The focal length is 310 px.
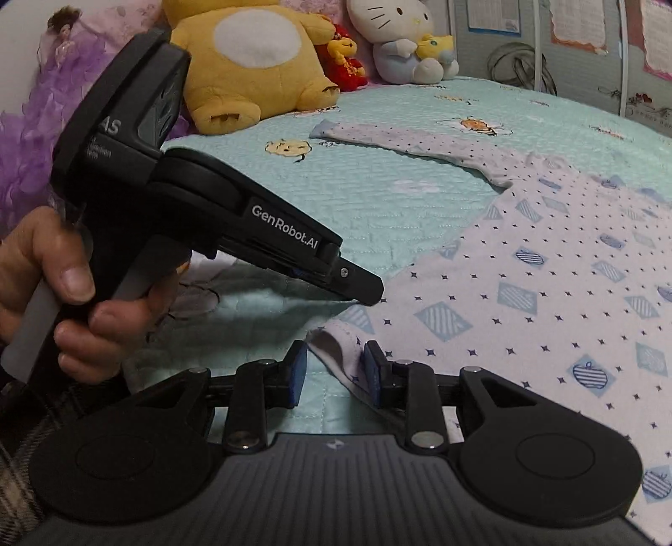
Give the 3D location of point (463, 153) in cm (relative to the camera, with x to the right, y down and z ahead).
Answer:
(17.5, -16.8, 38.7)

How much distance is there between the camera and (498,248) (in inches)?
8.90

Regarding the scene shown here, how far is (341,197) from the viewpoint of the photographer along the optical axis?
1.053 ft

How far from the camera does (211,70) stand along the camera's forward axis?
57.2 cm

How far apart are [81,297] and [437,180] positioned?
1.130ft

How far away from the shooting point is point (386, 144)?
17.17 inches

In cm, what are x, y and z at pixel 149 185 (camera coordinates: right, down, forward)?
(-7.0, -3.3, 9.9)

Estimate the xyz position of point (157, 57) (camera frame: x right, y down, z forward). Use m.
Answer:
(-0.080, -0.096, 0.097)

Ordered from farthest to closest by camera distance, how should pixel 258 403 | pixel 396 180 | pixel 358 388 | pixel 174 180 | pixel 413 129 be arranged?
pixel 413 129 → pixel 396 180 → pixel 358 388 → pixel 174 180 → pixel 258 403

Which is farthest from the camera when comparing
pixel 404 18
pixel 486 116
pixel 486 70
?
pixel 486 70

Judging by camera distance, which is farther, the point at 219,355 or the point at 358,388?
the point at 219,355

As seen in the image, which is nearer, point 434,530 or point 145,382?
point 434,530

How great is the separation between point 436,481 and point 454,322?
0.457 feet

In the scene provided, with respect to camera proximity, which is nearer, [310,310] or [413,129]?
[310,310]

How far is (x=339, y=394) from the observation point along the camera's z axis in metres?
0.150

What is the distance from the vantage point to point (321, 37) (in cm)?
76.2

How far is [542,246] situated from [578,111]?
1015mm

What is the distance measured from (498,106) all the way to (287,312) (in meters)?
0.843

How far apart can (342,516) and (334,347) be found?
124 mm

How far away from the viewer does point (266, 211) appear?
11.7 cm

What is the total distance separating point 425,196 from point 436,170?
78mm

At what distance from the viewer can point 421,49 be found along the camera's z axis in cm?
100.8

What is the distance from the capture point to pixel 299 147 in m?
0.482
